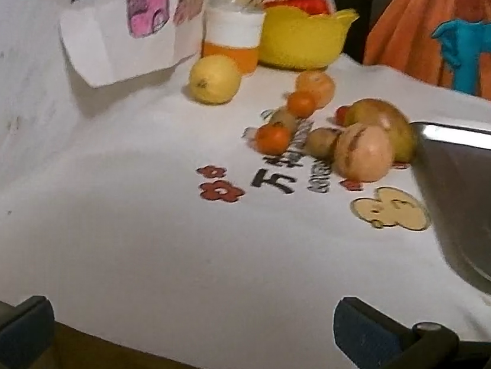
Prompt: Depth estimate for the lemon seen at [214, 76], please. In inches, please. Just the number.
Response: 17.9

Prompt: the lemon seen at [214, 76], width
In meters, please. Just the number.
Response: 0.056

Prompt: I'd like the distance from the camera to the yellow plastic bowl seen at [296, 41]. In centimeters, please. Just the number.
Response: 61.4

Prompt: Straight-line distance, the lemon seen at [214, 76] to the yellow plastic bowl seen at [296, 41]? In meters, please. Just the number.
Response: 0.230

